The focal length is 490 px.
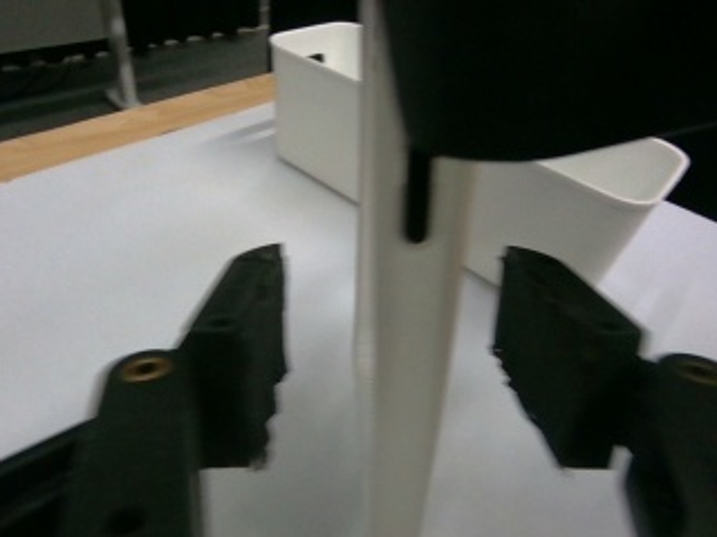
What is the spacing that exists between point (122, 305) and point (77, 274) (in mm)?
40

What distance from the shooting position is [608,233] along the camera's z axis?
0.26m

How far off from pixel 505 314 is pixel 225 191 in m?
0.30

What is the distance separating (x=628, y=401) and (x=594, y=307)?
0.02 m

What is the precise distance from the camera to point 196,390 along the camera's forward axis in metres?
0.07

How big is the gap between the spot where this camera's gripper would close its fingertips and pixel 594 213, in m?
0.18

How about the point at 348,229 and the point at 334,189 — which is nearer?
the point at 348,229

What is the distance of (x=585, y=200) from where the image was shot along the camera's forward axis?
9.92 inches

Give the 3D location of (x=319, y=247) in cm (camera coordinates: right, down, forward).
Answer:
(-2.7, -1.4, 32.9)

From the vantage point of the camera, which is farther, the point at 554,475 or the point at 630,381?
the point at 554,475

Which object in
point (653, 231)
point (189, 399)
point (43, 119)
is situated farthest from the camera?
point (43, 119)

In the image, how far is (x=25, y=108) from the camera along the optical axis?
1.67 m

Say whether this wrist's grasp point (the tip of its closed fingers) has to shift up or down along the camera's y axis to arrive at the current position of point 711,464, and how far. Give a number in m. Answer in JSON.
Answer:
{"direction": "down", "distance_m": 0.021}

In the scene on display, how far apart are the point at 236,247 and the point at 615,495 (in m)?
0.25

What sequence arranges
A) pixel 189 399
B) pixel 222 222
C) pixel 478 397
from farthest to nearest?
pixel 222 222 → pixel 478 397 → pixel 189 399

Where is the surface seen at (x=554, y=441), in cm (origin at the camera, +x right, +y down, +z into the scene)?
(3.4, 3.0, 8.4)

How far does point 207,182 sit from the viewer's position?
37.0cm

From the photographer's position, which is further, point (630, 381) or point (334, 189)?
point (334, 189)

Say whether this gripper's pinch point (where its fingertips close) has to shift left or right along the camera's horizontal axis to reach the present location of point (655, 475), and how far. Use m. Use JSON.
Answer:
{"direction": "right", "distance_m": 0.032}

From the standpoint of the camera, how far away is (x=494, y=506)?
0.21m

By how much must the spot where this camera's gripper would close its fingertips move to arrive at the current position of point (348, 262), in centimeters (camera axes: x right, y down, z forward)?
(-1.4, -0.6, 20.9)

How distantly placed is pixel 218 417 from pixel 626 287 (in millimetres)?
339

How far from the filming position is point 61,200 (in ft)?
1.08

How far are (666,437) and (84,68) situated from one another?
2.39m

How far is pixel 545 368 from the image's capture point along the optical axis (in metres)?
0.09

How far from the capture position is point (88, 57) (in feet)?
6.52

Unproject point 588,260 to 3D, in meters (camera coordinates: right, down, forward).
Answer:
(0.127, -0.004, 0.271)
